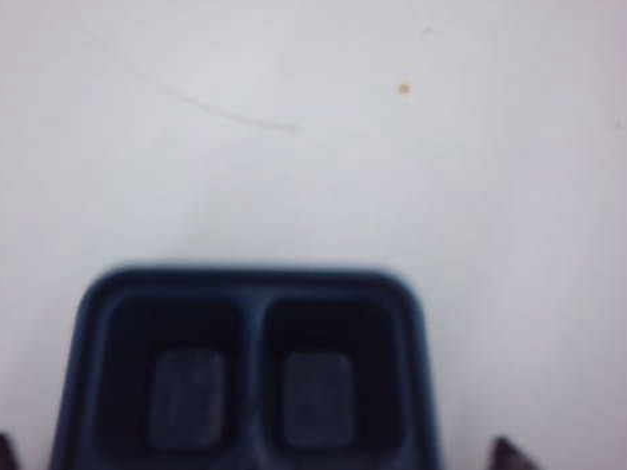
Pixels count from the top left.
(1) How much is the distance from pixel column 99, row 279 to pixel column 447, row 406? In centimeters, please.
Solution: About 8.7cm.
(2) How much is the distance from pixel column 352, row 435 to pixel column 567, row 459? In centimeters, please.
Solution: About 4.8cm.
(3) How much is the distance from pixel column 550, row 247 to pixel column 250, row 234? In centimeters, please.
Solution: About 7.6cm.
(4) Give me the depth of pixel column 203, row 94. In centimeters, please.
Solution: Its depth is about 16.8cm.
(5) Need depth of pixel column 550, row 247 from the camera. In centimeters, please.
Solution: 15.5cm.
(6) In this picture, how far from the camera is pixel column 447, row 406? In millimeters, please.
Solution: Maybe 140mm.
